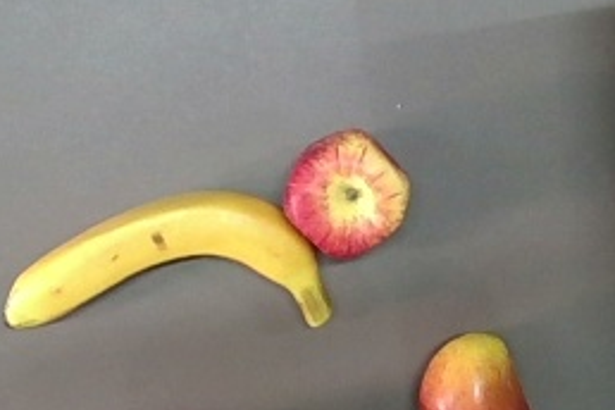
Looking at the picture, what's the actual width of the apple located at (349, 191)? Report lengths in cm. roughly 6.4 cm
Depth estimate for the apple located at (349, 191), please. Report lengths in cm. About 49.5 cm.
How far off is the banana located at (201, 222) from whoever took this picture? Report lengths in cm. Around 51.9 cm.
